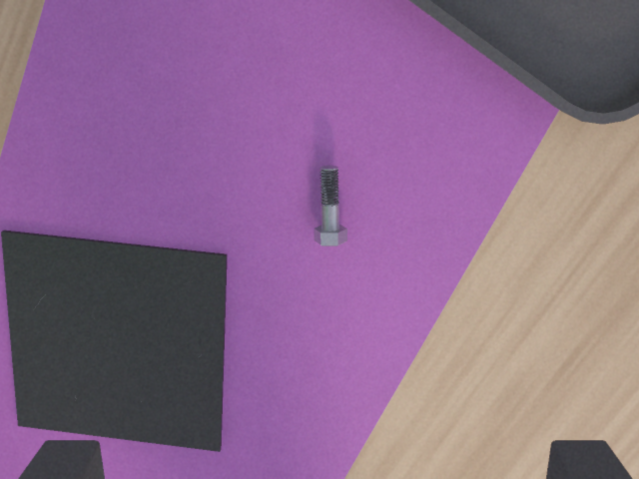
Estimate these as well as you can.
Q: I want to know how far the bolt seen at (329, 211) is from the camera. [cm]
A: I'd estimate 28.1 centimetres.
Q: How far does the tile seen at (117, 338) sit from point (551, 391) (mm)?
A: approx 205 millimetres
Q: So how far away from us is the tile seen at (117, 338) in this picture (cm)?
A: Roughly 32.0 centimetres from the viewpoint.
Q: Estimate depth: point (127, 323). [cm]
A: About 31.7 centimetres from the camera.
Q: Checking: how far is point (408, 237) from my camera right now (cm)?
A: It's 29.2 centimetres away.
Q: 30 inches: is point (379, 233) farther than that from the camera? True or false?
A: false
